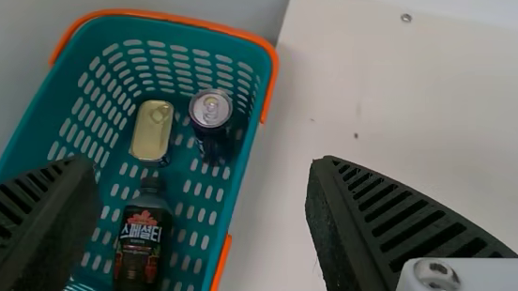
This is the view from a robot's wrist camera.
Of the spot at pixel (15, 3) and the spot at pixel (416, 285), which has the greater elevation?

The spot at pixel (416, 285) is higher.

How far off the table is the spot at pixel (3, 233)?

It's 34.3cm up.

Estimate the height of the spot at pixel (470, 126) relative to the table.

Its height is 0.0cm.

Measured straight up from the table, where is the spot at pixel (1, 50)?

Its height is 1.6cm.

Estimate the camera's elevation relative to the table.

The camera is at 42.7cm.

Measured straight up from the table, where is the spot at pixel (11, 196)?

It's 33.5cm up.

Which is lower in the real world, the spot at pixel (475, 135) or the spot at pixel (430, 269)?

The spot at pixel (475, 135) is lower.

